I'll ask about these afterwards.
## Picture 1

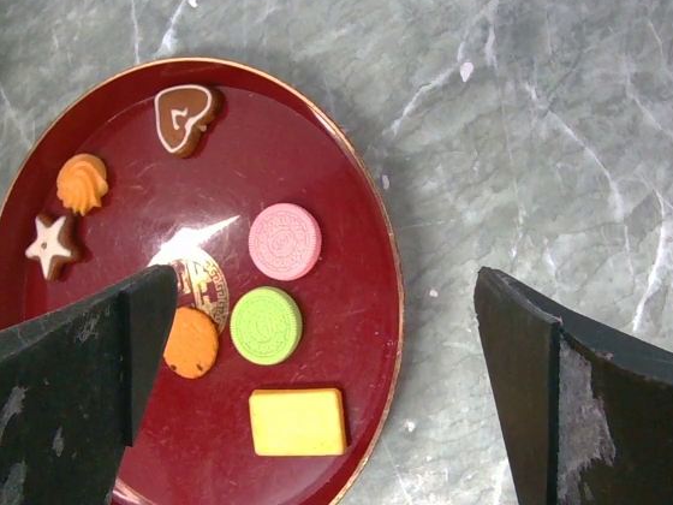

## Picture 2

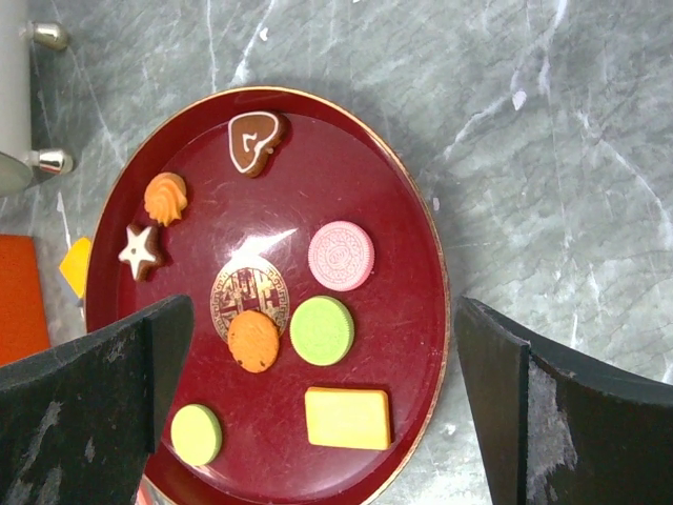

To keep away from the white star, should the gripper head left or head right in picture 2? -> Right.
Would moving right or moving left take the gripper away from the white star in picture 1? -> Right.
